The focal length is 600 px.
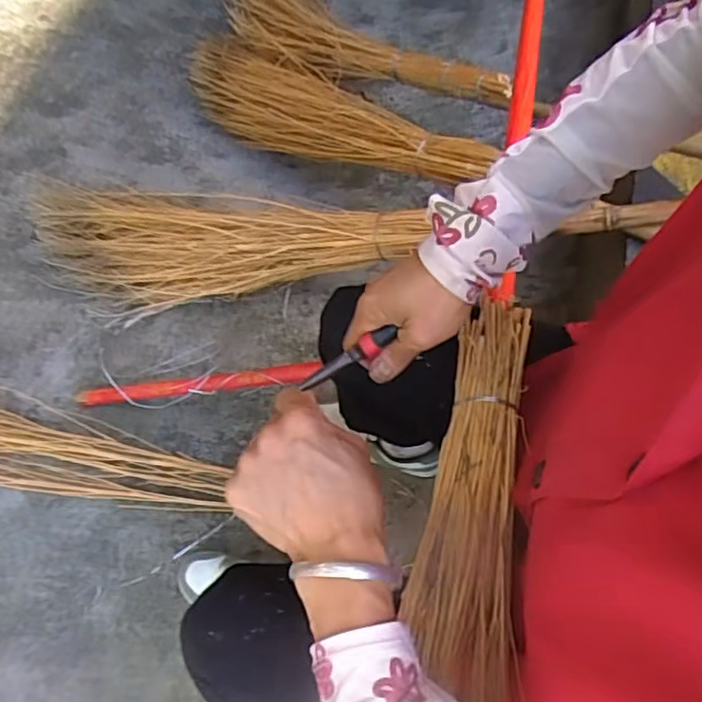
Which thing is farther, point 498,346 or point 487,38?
point 487,38

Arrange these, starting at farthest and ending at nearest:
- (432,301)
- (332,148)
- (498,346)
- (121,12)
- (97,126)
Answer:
(121,12)
(97,126)
(332,148)
(498,346)
(432,301)

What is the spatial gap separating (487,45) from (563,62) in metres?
0.196

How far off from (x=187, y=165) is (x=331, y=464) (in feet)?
3.336

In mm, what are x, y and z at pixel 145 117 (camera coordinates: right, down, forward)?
(-429, -488, 1261)

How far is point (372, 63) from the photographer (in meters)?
1.066

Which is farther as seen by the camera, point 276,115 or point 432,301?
point 276,115

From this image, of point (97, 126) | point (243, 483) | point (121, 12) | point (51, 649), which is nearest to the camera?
point (243, 483)

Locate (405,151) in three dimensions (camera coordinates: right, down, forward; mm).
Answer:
(85, -310, 938)

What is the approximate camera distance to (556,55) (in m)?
1.370

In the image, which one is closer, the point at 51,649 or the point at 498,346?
the point at 498,346

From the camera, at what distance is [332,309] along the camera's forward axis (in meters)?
0.615

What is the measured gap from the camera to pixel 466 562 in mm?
404

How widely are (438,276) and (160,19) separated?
1274mm

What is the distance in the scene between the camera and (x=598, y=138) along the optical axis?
1.209 feet

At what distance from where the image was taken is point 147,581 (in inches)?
35.63

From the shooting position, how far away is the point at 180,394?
3.072 feet

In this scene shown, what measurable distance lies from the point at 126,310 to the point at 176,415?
200mm

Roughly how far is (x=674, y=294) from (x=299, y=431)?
210 millimetres

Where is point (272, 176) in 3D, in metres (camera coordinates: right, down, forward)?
(-0.154, -0.343, 1.193)

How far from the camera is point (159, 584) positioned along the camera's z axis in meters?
0.902

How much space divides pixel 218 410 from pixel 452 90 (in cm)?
64.7

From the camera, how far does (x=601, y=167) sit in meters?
0.382
